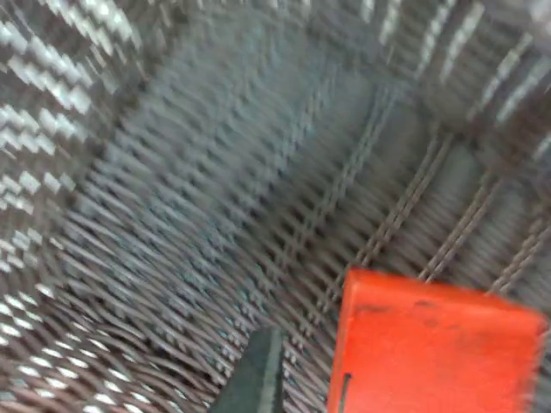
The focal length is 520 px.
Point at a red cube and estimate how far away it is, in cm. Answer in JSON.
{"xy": [431, 348], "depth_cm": 14.1}
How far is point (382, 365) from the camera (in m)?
0.142
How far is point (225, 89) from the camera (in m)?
0.193
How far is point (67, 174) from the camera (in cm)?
19.3
